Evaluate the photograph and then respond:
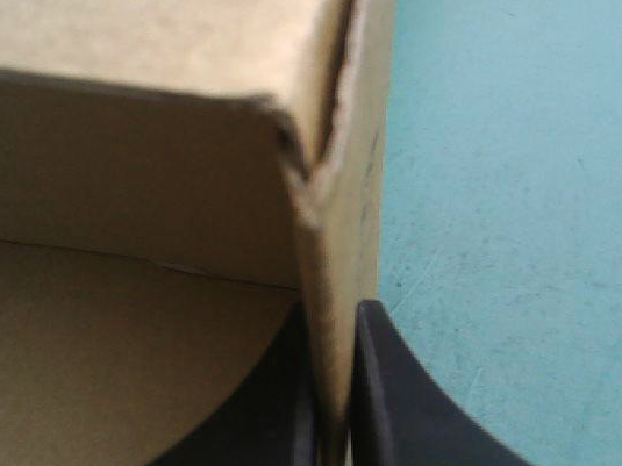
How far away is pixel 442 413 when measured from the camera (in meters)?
0.08

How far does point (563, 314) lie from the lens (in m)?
0.25

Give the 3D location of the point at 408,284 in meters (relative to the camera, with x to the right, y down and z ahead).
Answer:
(0.044, 0.023, 0.261)

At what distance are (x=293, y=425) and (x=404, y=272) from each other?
193mm

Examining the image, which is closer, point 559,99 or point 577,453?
point 577,453

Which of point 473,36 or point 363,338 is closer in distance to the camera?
point 363,338

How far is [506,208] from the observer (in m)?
0.28

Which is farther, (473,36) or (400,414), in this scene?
(473,36)

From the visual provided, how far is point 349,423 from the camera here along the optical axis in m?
0.10

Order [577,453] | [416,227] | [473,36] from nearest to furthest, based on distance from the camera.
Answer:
1. [577,453]
2. [416,227]
3. [473,36]

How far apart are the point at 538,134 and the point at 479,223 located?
6.7 cm

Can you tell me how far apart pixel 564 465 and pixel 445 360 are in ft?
0.18

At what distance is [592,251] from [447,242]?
0.07m

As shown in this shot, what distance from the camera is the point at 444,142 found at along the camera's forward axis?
0.30 meters

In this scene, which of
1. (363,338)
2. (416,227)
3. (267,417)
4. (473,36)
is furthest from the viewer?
(473,36)

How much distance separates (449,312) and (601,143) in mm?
128

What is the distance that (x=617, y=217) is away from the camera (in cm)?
27.0

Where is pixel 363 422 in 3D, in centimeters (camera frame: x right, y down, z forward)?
(0.8, 2.7, 8.6)

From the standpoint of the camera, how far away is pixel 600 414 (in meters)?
0.23

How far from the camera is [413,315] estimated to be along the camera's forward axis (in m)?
0.25

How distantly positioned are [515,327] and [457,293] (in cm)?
2.8

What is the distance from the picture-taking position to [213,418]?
3.10 inches

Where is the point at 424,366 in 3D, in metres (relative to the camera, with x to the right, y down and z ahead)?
(0.047, 0.055, 0.242)
